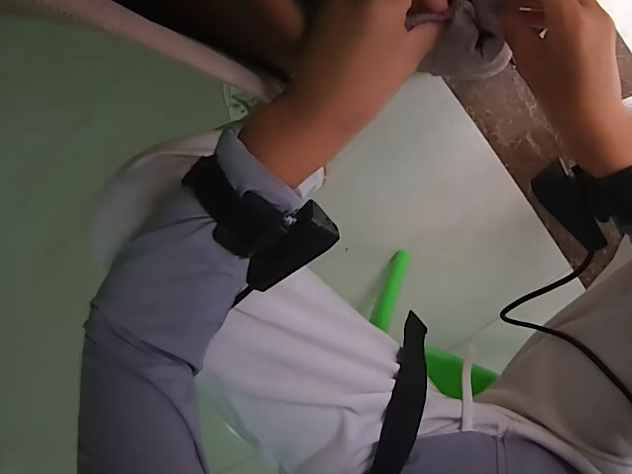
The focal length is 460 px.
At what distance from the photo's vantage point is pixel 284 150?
0.262m

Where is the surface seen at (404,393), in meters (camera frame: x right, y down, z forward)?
(0.075, 0.143, 0.394)

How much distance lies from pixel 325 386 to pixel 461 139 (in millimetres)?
469

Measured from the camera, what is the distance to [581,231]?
0.285 metres

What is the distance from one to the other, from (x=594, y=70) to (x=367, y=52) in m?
0.129

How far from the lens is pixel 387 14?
22.0 cm

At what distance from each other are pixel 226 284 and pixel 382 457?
20.1 cm

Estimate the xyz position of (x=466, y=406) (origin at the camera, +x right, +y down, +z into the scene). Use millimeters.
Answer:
(130, 158, 383)

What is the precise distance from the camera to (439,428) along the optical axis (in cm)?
37.7

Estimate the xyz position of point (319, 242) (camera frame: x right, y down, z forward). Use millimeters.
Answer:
(3, 4, 306)

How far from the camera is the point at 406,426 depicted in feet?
1.208

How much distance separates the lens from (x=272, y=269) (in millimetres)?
312

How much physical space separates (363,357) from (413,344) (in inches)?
3.78

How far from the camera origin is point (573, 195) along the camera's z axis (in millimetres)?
275

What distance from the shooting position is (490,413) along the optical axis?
0.374m

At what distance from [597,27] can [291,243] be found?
23.0cm

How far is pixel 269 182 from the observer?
25.6 cm
